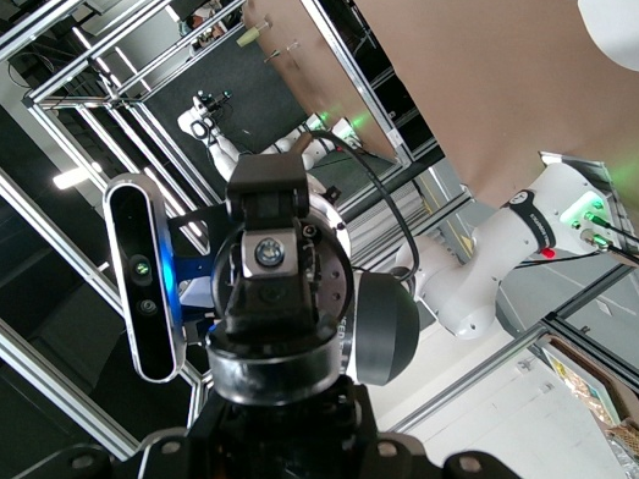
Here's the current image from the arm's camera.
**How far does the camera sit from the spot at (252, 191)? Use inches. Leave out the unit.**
6.4

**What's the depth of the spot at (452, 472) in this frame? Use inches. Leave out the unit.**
4.2

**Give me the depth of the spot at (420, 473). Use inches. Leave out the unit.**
4.4

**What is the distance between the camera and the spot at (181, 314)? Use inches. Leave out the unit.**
11.7

